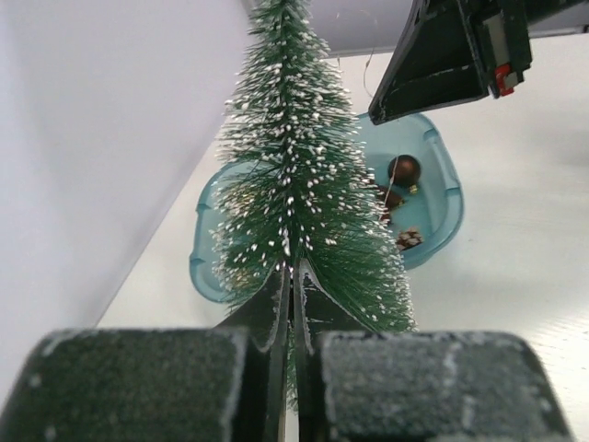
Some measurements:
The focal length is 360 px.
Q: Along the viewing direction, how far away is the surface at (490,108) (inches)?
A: 21.9 in
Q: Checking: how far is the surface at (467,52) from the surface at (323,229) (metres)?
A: 0.164 m
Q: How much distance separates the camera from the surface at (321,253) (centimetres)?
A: 14.4 cm
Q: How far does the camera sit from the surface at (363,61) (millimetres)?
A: 744 mm
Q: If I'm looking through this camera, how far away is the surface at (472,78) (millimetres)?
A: 230 mm
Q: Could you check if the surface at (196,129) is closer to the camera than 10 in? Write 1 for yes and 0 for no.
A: 0
